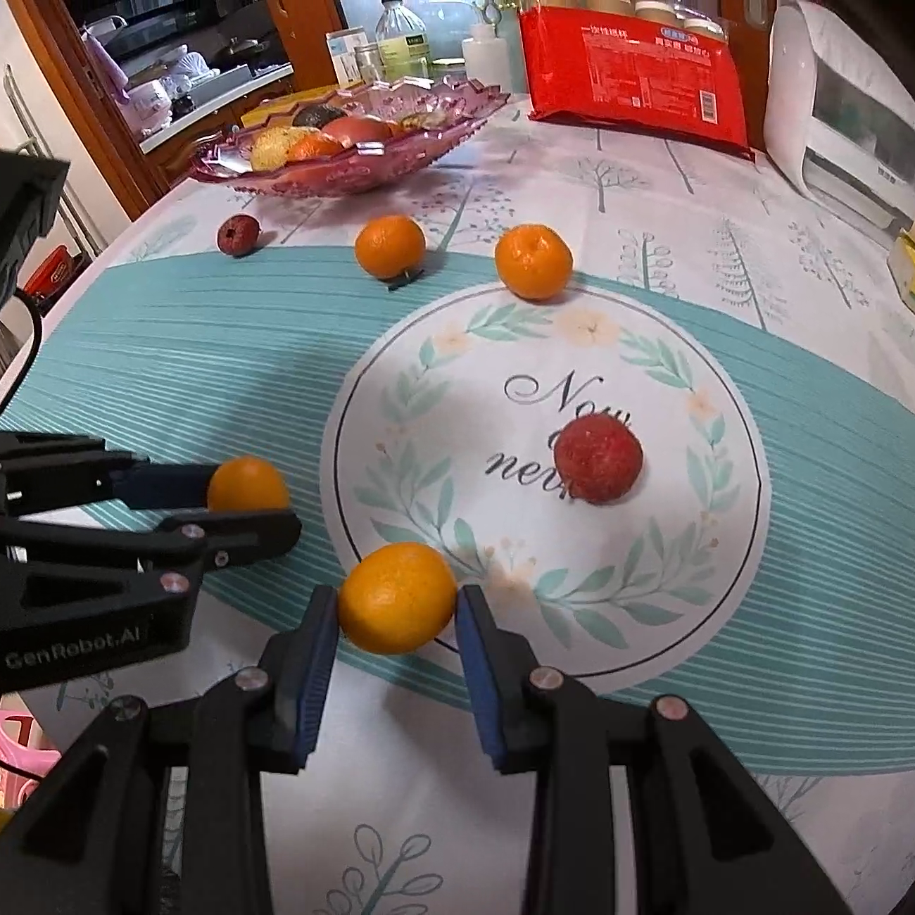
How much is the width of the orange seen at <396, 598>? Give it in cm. ~3.1 cm
